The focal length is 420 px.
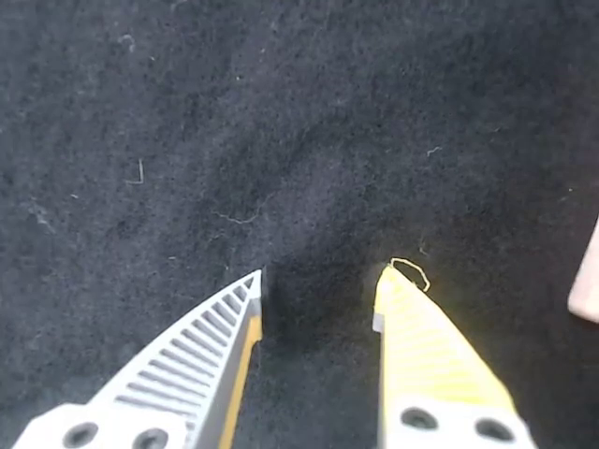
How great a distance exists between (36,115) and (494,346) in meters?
0.150

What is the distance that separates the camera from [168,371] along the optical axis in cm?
8.7

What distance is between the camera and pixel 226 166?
123 mm

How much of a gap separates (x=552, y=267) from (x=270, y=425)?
97 millimetres

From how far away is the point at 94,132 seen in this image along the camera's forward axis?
121mm

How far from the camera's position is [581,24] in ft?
0.394

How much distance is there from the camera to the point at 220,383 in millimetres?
86

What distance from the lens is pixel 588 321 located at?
0.422ft

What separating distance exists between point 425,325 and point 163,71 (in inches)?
3.80

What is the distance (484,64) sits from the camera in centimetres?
12.1

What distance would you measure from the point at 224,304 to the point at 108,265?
0.042 metres

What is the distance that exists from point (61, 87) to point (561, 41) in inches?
5.58

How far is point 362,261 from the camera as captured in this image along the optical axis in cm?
12.5

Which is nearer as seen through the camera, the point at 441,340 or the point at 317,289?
the point at 441,340

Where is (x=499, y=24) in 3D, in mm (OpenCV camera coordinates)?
(59, -54, 120)

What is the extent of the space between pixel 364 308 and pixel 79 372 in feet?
0.288

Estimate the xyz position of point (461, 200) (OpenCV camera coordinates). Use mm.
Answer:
(50, -5, 124)

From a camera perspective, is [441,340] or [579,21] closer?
[441,340]

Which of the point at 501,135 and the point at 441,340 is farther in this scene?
the point at 501,135

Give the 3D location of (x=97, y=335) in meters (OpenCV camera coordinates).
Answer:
(-0.057, 0.035, 0.127)

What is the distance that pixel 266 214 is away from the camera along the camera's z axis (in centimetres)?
12.4
